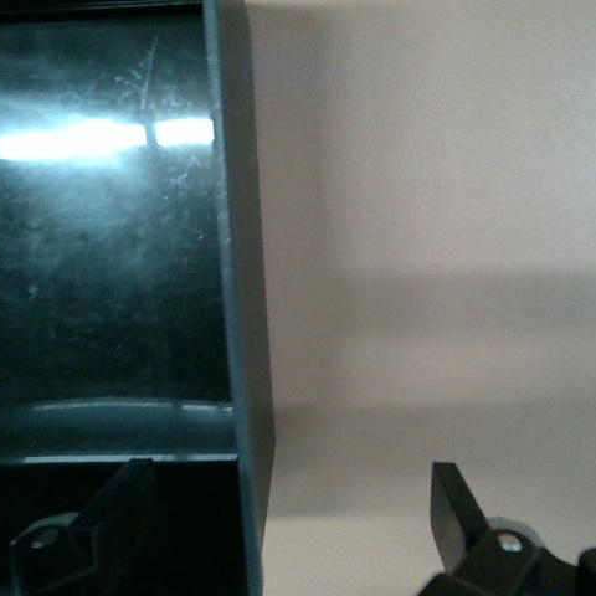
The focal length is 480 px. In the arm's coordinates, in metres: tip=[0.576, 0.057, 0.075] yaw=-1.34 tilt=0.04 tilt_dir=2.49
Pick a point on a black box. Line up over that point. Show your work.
Black box: pixel (80, 247)
Spot straight below the gripper: (312, 393)
Error right in the image ≈ -0.113 m
Error up in the image ≈ 0.076 m
Image right, in the arm's axes = (cos(yaw), sin(yaw)) = (cos(-1.34), sin(-1.34)) = (0.229, -0.973)
Image up, in the arm's axes = (-sin(yaw), cos(yaw)) = (0.973, 0.229)
Move = error right × image right + error up × image up = -0.113 × (0.229, -0.973) + 0.076 × (0.973, 0.229) = (0.048, 0.127) m
Goal = tip + move = (0.576, 0.057) + (0.048, 0.127) = (0.624, 0.184) m
Distance to move = √(0.048² + 0.127²) = 0.136 m
Lined up already (within 0.02 m)? 0.136 ≥ 0.02, so no
